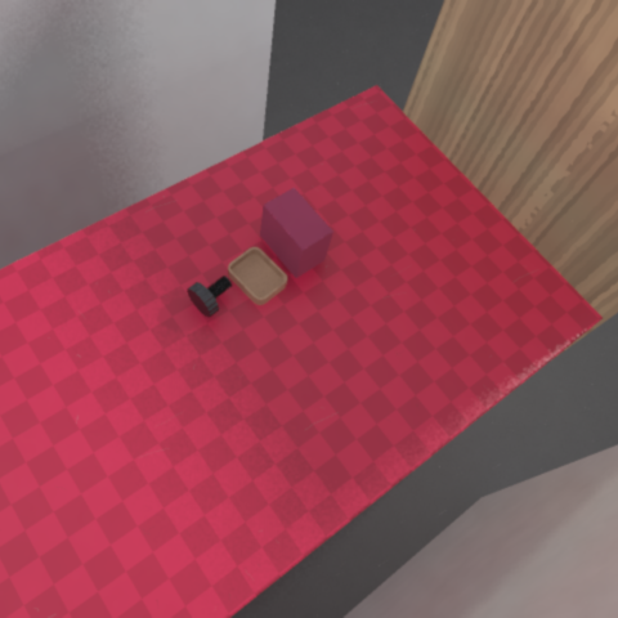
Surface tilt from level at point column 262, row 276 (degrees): 0 deg
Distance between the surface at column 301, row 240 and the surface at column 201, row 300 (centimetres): 15 centimetres
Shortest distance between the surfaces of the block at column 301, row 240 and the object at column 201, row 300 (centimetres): 9 centimetres
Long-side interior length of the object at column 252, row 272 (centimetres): 7 centimetres
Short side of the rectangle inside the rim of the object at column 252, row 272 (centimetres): 5 centimetres
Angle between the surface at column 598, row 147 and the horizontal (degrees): 90 deg
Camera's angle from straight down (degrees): 27 deg
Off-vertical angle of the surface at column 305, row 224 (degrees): 90 deg
